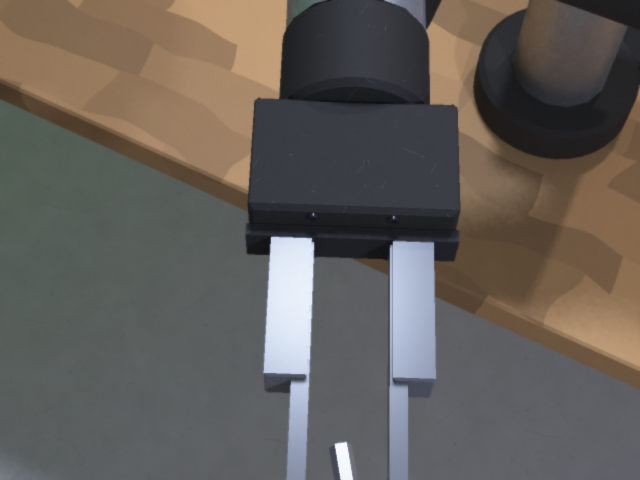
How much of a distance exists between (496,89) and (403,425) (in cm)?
41.3

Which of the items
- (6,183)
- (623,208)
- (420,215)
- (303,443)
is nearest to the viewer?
(303,443)

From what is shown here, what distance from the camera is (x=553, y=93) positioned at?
83.2 cm

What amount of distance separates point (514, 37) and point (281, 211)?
0.408 metres

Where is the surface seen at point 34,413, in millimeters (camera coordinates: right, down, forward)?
(-331, 201, 1421)

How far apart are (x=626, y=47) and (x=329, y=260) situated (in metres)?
0.701

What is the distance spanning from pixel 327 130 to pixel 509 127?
34.4cm

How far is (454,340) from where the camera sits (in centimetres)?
147.3

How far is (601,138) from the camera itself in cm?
84.8

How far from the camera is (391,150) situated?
527 mm

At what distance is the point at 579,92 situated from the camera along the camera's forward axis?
0.830 meters

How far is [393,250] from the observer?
1.701ft

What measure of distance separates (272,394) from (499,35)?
680 millimetres

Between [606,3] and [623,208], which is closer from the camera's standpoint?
[606,3]

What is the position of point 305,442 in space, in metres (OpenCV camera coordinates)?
(-0.006, 0.080, 0.482)

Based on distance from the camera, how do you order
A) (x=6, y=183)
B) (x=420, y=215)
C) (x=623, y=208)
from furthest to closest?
1. (x=6, y=183)
2. (x=623, y=208)
3. (x=420, y=215)

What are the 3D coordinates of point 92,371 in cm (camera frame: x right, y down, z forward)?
(-26.8, 15.5, 144.5)

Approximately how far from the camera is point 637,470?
140.6 centimetres

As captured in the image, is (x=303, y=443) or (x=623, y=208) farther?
(x=623, y=208)

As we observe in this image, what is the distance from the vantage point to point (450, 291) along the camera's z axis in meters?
0.828

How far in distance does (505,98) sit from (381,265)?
0.470ft

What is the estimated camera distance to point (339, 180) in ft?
1.703

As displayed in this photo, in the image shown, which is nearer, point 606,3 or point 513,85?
point 606,3
